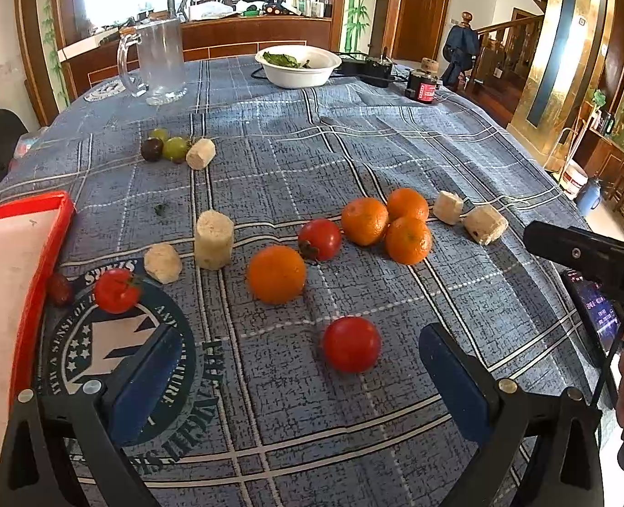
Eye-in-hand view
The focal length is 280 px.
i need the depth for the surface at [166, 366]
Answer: roughly 9.0 centimetres
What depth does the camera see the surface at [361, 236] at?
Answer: roughly 20.0 centimetres
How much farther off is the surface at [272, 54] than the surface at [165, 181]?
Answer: roughly 14.8 centimetres
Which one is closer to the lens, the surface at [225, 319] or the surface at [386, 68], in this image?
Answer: the surface at [225, 319]
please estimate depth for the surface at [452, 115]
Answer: roughly 41.6 centimetres
